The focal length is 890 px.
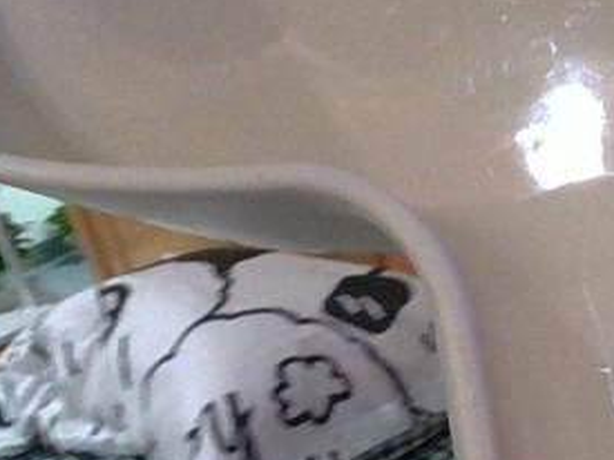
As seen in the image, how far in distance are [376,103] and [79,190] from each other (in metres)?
0.071

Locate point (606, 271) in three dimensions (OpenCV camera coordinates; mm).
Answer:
(34, 5, 98)

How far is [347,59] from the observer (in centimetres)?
16.6

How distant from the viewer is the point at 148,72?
0.590 ft

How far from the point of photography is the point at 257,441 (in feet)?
2.068

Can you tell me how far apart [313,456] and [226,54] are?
0.503 m

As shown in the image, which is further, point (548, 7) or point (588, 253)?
point (548, 7)

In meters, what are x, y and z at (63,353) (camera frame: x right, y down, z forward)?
(-0.251, 0.129, 0.931)

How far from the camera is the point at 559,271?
3.96 inches

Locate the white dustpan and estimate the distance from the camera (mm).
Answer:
[391, 10], 165 mm

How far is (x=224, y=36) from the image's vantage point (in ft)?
0.586

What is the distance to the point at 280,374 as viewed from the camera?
0.668 metres

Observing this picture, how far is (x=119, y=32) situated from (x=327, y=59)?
0.146 ft

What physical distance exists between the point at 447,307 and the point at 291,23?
10.5cm

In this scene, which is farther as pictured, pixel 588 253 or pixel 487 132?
pixel 487 132

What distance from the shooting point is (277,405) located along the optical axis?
650 mm

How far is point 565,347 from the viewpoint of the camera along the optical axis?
0.310 feet
